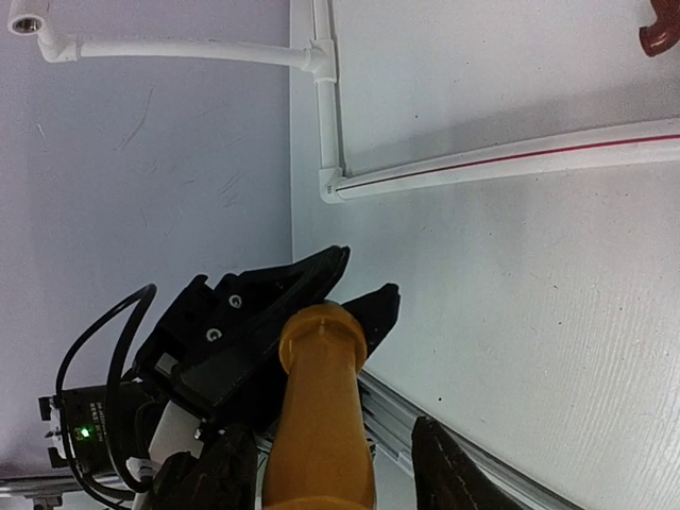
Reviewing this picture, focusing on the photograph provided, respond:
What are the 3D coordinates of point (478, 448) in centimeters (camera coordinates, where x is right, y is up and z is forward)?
(15.3, -20.2, 32.6)

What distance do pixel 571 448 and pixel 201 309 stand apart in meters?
0.302

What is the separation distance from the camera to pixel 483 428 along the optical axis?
320 mm

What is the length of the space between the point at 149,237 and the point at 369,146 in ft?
1.332

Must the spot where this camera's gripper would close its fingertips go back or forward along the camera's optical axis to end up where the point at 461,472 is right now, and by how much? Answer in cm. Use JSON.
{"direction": "back", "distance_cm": 2.7}

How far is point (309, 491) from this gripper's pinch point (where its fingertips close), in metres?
0.036

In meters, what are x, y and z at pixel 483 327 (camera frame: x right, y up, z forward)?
(0.141, -0.067, 0.317)

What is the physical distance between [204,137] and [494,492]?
657 mm

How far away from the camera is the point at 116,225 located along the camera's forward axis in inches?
21.79

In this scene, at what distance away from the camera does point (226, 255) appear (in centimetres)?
66.3

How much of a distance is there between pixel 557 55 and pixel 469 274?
0.685ft

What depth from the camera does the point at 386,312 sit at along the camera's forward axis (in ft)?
0.420

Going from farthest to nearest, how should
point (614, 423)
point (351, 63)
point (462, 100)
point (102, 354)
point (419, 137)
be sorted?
point (102, 354), point (351, 63), point (419, 137), point (462, 100), point (614, 423)

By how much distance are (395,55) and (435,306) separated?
0.287m

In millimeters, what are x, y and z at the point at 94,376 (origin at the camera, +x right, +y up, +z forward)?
(-438, -222, 551)

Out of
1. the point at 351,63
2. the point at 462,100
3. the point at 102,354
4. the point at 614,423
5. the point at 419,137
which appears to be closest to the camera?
the point at 614,423

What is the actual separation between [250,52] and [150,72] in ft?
0.803

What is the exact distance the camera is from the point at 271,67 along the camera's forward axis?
637 mm

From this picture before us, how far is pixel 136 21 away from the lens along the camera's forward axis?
499 millimetres

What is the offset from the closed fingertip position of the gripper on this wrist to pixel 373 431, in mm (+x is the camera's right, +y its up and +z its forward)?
(57, -203, 392)

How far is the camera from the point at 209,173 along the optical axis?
62.0cm

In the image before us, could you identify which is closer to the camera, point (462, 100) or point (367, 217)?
point (462, 100)

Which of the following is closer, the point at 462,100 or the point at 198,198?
the point at 462,100

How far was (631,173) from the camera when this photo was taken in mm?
183

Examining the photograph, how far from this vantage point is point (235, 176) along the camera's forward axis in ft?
2.116

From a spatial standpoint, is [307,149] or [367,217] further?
[307,149]

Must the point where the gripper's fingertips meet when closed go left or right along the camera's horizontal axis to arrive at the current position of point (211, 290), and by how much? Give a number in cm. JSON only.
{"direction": "left", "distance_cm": 6.3}
